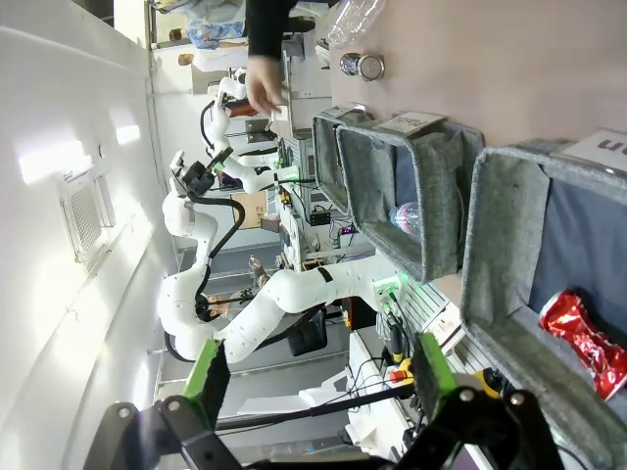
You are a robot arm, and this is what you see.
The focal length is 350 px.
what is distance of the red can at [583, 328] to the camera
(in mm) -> 256
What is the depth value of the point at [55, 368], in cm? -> 181.9
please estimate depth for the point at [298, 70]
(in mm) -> 3734
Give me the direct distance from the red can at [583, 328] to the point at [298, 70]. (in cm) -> 406.2
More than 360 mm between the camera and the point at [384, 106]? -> yep
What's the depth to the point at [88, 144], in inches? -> 107.0
